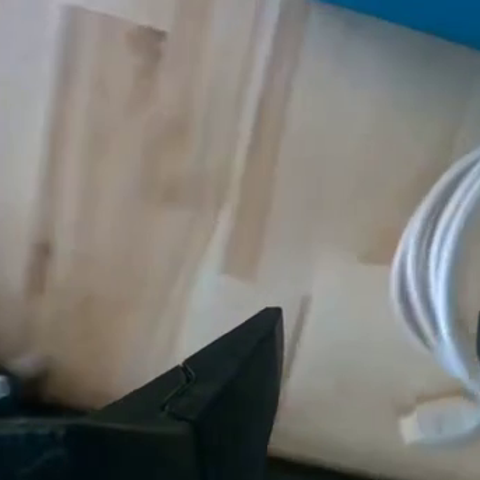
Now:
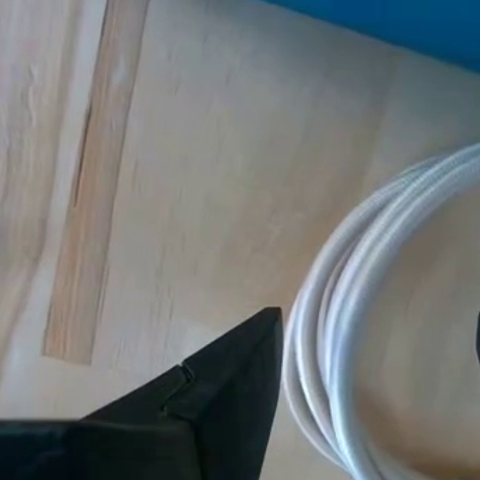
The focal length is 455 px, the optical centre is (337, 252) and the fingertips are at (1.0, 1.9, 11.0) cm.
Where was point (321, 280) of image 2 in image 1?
[423, 225]
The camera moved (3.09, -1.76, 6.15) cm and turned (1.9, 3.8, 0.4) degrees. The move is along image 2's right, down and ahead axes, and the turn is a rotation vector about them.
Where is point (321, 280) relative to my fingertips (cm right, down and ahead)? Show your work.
Match in image 1: (423, 225)
Lens distortion: small
With the camera's turn undone = (423, 225) rotated by (-1.9, -3.8, -0.4) degrees = (392, 240)
Disparity in x = 392 - 321 = 71 px
Pixels from centre = 392 - 337 = 55 px
Depth = (focal length * move right - pixels from centre * move ahead) / disparity = (455 * 3.09 - 55 * 6.15) / 71 = (1405.95 - 338.25) / 71 = 1067.7 / 71 = 15.0 cm
Right of the camera = (x - centre x) * depth / focal length = (321 - 337) * 15.0 / 455 = -0.5 cm
Down from the camera = (y - centre y) * depth / focal length = (280 - 252) * 15.0 / 455 = 0.9 cm
Offset = (right, down, depth) - fingertips = (-0.5, 0.9, 15.0) - (1.0, 1.9, 11.0) = (-1.5, -1.0, 4.0) cm
Between the fingers? no
